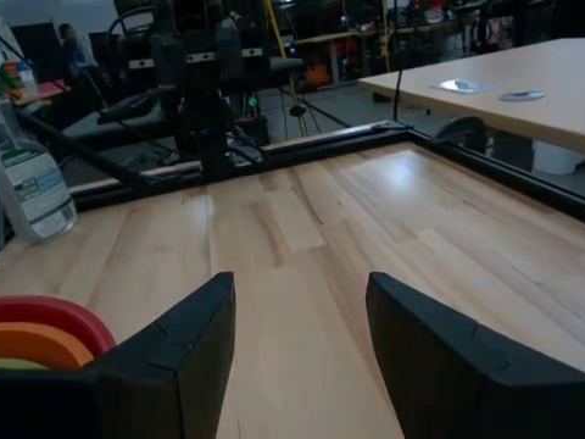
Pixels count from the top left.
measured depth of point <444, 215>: 477 millimetres
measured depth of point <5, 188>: 522 millimetres
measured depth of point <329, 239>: 463 millimetres
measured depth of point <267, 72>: 540 millimetres
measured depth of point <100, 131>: 1050 millimetres
